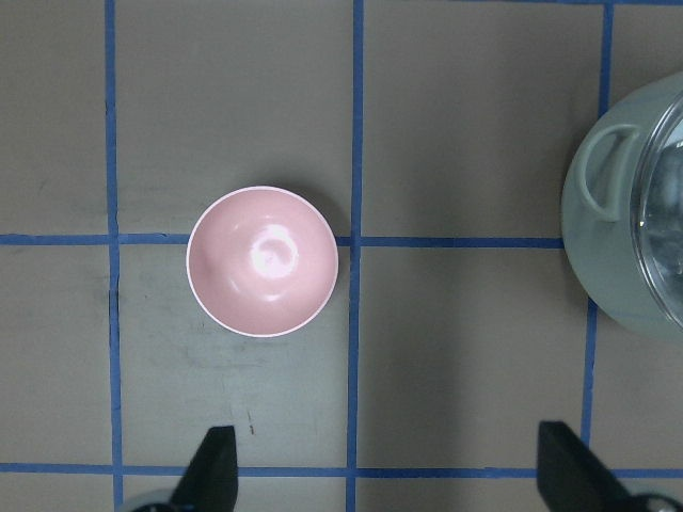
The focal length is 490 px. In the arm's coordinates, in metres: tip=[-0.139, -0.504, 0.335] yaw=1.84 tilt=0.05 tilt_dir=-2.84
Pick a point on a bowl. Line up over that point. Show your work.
Bowl: at (261, 261)
Going straight down, the gripper lands at: (357, 295)
Gap right in the image ≈ -0.094 m
Gap up in the image ≈ 0.035 m
Image right, in the arm's axes = (cos(yaw), sin(yaw)) = (cos(1.84), sin(1.84)) = (-0.266, 0.964)
Image up, in the arm's axes = (-sin(yaw), cos(yaw)) = (-0.964, -0.266)
Move = gap right × image right + gap up × image up = -0.094 × (-0.266, 0.964) + 0.035 × (-0.964, -0.266) = (-0.009, -0.100) m
Target = tip + move = (-0.139, -0.504) + (-0.009, -0.100) = (-0.148, -0.604) m
Length of the move = √((-0.009)² + (-0.100)²) = 0.100 m
Already lined up (within 0.02 m)? 0.100 ≥ 0.02, so no
